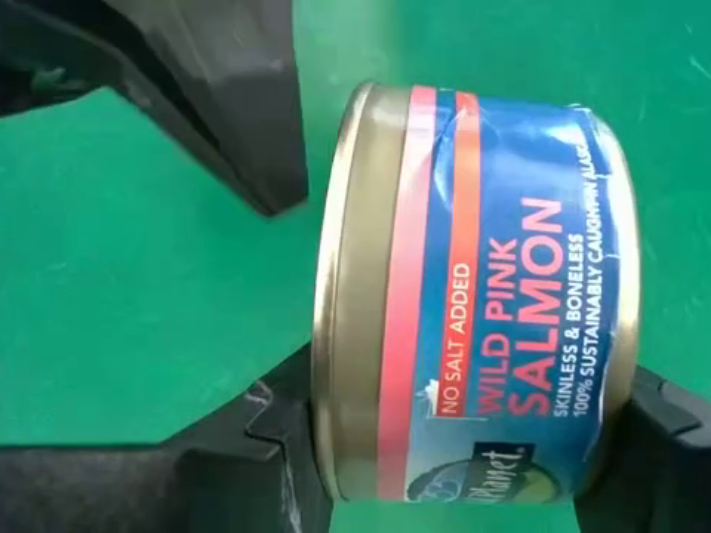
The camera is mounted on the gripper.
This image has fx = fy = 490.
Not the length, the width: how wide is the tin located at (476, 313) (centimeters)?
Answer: Approx. 4.7 cm.
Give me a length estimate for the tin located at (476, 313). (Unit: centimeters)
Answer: Approx. 7.0 cm.
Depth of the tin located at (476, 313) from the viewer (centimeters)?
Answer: Approx. 6.9 cm.
